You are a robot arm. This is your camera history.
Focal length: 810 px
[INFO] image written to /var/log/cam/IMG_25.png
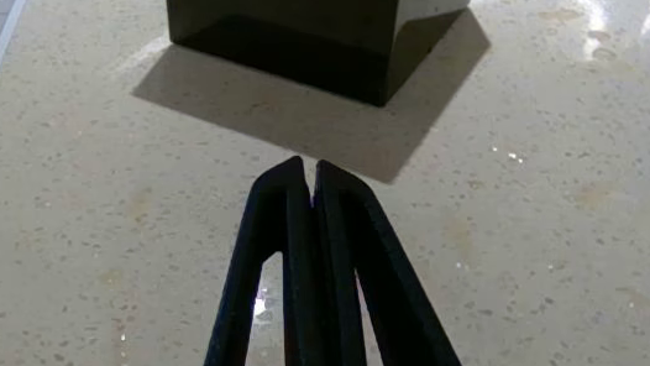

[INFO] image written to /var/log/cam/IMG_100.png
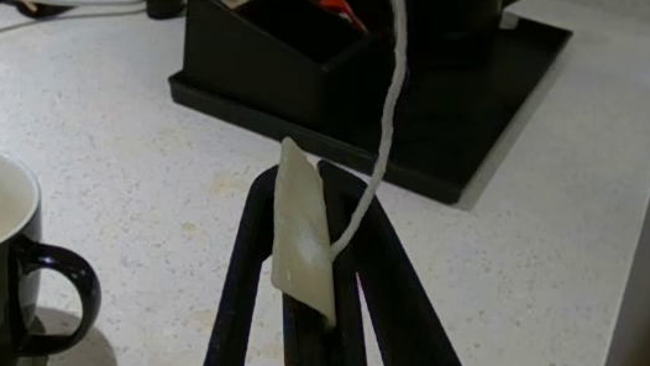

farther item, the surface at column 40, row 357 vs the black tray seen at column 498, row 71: the black tray seen at column 498, row 71
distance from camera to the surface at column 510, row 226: 55.6 cm
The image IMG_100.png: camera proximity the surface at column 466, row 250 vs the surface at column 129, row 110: the surface at column 466, row 250
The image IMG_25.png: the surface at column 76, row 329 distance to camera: 28.7 cm
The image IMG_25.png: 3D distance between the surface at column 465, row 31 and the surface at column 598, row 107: 9.5 cm
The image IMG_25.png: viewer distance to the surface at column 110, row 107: 40.1 cm
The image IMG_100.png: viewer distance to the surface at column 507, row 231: 54.9 cm
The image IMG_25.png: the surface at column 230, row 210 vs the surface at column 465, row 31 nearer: the surface at column 230, row 210
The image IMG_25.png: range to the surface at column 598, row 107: 43.2 cm
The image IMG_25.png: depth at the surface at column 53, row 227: 32.8 cm
